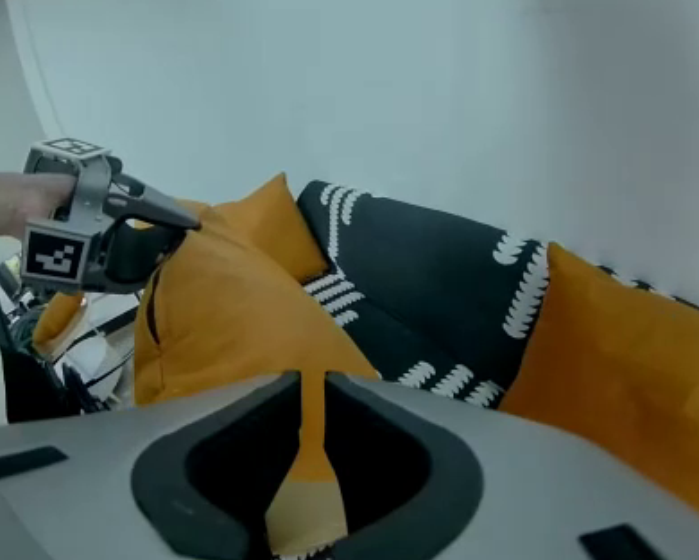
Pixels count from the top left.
Could you work out the distance between the spot at (470, 169) and the spot at (253, 105)? Use metres. Just the number. 1.077
Tell me the distance from the viewpoint to the spot at (253, 105). Use metres. Just the number. 1.057
How far back from the lens is the spot at (233, 169)? Use metres. Just the number. 1.435
Please tell me the depth of the spot at (364, 26) as seen from the camera. Use metres. Just the number. 0.457
Which object lies further away from the lens, the spot at (280, 139) or the spot at (500, 237)? spot at (280, 139)
Distance of the spot at (368, 79) from camera < 1.3 metres? Reply YES or NO. YES
how far is it the spot at (280, 139) to the spot at (233, 169)
Use metres. Just the number. 0.573
